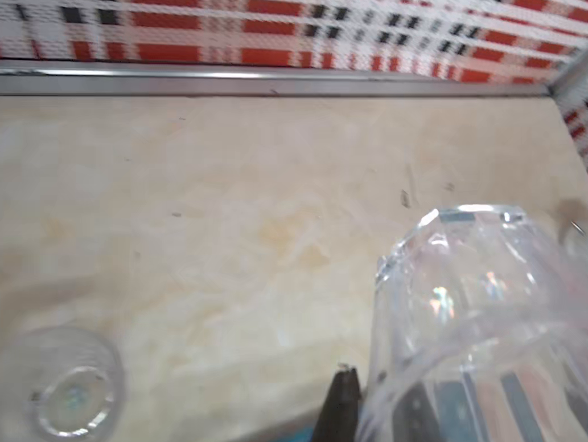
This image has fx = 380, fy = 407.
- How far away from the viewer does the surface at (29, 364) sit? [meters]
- Roughly 0.361 m.
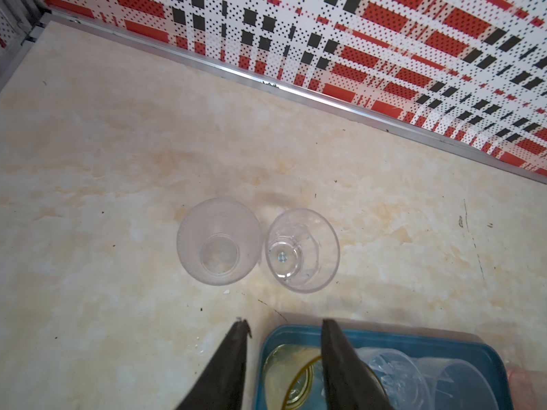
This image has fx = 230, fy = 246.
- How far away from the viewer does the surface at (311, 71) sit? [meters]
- Roughly 0.441 m.
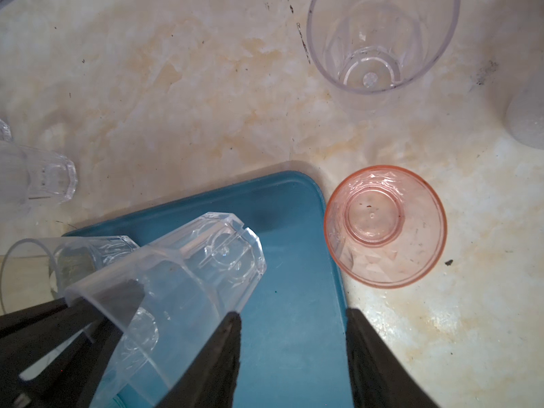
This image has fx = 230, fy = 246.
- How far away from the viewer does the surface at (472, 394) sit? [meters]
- Roughly 0.190 m.
